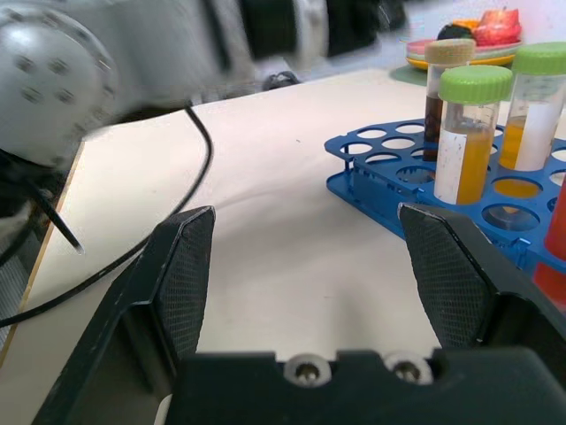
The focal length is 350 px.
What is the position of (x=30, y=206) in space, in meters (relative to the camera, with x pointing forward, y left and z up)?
(0.182, 0.132, 0.003)

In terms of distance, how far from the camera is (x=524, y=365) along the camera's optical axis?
0.164 ft

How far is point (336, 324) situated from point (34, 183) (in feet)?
0.559

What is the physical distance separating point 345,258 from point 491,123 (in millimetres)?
119

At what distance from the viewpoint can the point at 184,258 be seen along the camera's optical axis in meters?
0.076

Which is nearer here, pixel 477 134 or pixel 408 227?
pixel 408 227

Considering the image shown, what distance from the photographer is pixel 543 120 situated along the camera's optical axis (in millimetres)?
209

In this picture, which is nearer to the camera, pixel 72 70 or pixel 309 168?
pixel 72 70

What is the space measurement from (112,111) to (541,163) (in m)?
0.250

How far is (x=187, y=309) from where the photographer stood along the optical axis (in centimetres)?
7.5

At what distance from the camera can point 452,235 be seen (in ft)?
0.247

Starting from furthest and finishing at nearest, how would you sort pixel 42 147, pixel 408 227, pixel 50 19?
pixel 42 147 > pixel 50 19 > pixel 408 227

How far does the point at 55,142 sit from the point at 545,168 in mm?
278

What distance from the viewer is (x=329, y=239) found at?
26.6cm

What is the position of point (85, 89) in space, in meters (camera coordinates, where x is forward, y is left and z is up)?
(0.134, 0.076, 0.048)

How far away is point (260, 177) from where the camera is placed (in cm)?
36.8

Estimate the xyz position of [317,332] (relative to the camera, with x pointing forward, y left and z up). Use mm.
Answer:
(194, -20, -66)

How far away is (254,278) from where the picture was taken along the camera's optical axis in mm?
239

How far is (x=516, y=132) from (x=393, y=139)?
3.98 inches

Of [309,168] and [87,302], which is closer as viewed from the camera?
[87,302]

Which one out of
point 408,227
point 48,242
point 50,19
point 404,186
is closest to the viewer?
point 408,227

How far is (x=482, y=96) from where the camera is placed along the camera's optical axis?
0.172 metres

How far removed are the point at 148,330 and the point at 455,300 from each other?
6.1 centimetres
